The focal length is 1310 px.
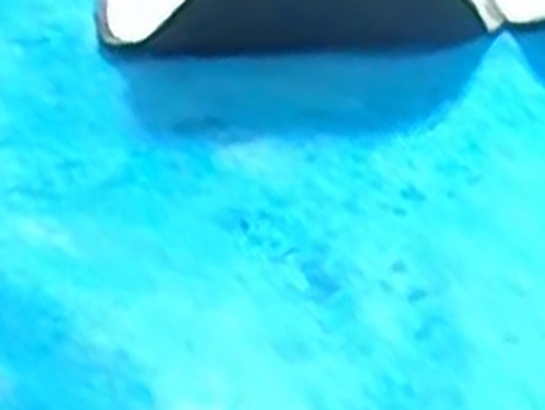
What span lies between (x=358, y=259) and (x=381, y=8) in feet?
0.335

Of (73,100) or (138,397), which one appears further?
(73,100)

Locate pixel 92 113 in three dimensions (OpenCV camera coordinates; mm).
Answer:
(-59, -30, 429)

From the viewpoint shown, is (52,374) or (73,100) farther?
(73,100)

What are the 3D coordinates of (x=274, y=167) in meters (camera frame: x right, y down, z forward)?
(0.001, -0.012, 0.415)

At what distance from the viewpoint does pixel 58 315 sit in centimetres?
34.9

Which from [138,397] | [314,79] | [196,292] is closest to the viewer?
[138,397]

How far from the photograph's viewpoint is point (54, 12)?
1.552ft

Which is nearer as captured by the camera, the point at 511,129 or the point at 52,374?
the point at 52,374

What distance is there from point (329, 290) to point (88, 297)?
0.069 meters

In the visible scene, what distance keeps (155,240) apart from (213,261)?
18 mm

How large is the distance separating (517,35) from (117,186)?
160mm

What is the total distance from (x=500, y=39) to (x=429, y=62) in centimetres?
2.8

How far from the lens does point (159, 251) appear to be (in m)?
0.375

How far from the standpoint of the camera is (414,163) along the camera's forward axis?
0.421 m

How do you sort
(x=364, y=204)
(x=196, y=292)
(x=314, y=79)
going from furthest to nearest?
1. (x=314, y=79)
2. (x=364, y=204)
3. (x=196, y=292)

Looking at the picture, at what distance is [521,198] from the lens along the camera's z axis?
413 mm

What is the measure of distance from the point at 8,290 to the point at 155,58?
0.386 feet

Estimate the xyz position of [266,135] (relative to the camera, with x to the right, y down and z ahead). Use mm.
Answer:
(-2, -23, 426)

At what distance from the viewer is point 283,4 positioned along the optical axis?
1.434ft

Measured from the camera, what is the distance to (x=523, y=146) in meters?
0.432

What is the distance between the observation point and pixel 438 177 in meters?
0.417

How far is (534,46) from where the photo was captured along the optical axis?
47.0 centimetres
